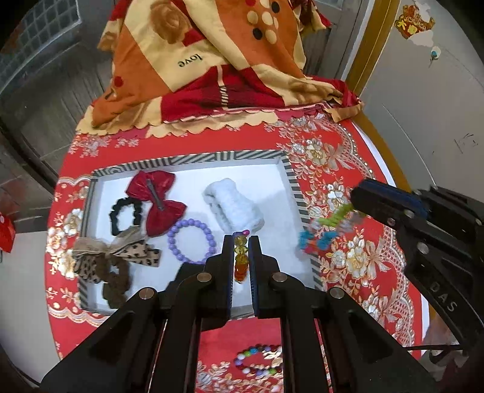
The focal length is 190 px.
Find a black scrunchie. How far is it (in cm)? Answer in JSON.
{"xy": [124, 216], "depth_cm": 25.3}
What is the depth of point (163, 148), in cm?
32.0
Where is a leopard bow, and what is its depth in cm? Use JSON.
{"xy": [121, 251], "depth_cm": 20.4}
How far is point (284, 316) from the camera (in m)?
0.061
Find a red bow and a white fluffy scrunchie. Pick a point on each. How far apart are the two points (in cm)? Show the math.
Red bow: pixel (156, 206), depth ≈ 25.0 cm
White fluffy scrunchie: pixel (233, 209), depth ≈ 23.1 cm
Difference in the image plane ≈ 11.2 cm
Depth difference = 25.0 − 23.1 = 1.9 cm
Straight-line distance = √(difference in the image plane² + depth difference²) = √(11.2² + 1.9²) = 11.4 cm
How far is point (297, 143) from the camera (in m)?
0.350
